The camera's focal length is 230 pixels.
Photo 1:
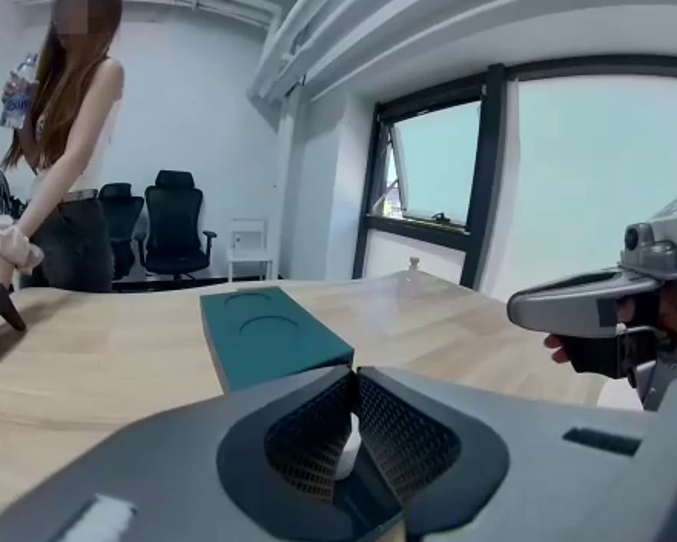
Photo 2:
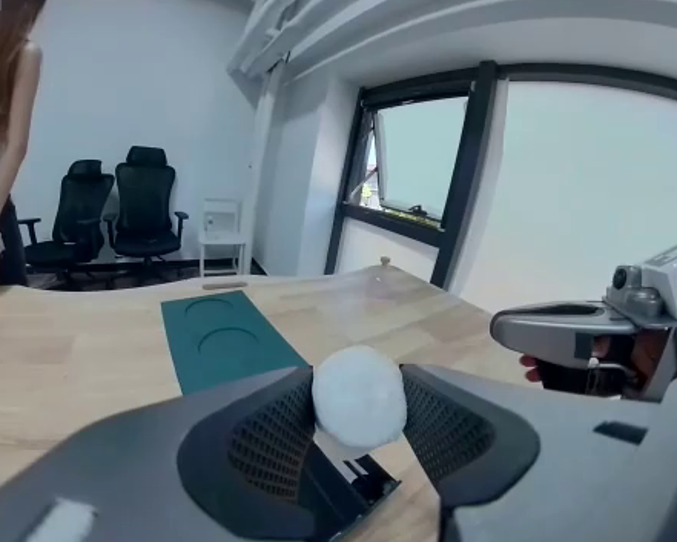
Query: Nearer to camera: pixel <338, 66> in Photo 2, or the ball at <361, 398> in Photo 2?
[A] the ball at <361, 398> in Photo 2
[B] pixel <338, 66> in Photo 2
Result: [A]
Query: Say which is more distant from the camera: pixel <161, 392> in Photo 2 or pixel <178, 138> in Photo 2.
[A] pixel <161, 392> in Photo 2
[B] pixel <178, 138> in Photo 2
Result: [B]
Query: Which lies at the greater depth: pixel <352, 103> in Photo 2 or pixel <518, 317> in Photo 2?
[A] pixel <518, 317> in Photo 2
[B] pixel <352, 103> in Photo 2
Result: [B]
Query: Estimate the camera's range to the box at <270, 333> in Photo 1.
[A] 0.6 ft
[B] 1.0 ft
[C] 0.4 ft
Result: [B]
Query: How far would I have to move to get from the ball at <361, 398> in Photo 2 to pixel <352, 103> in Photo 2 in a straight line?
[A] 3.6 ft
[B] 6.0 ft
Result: [B]
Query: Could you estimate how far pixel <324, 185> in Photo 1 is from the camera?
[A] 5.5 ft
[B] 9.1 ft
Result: [A]
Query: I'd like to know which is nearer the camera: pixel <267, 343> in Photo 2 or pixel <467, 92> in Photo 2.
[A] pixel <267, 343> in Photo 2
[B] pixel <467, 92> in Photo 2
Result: [A]
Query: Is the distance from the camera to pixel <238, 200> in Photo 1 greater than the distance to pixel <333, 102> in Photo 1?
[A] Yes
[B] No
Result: [A]
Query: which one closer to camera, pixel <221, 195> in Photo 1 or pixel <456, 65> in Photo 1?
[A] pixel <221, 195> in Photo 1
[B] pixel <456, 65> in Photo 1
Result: [B]
